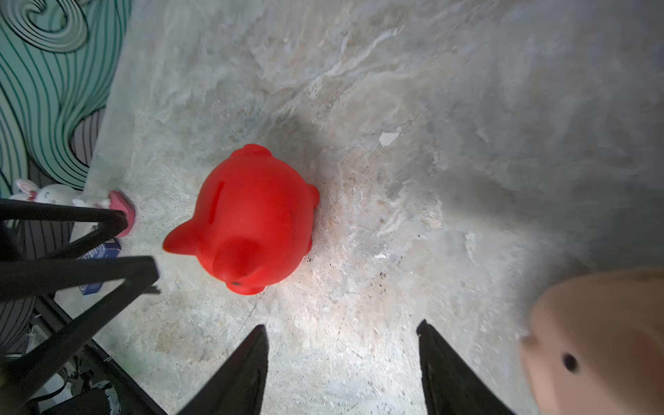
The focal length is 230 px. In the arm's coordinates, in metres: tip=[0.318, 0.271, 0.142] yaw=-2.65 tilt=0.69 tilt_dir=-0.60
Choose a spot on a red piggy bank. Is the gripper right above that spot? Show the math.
Red piggy bank: at (245, 234)
Going straight down, the gripper lands at: (391, 281)
Offset right in the image: about -0.092 m
Offset up in the image: about 0.040 m
Image right, in the arm's axes = (cos(yaw), sin(yaw)) = (cos(-2.65), sin(-2.65)) = (-0.882, -0.472)
Image up, in the arm's axes = (-sin(yaw), cos(yaw)) = (0.472, -0.882)
Move = offset right * image right + offset up * image up = -0.092 * (-0.882, -0.472) + 0.040 * (0.472, -0.882) = (0.100, 0.008) m
Goal = tip + move = (0.318, 0.271) + (0.100, 0.008) = (0.418, 0.279) m
Length of the move = sqrt(0.100^2 + 0.008^2) = 0.100 m
Lined up (within 0.02 m)? 0.100 >= 0.02, so no
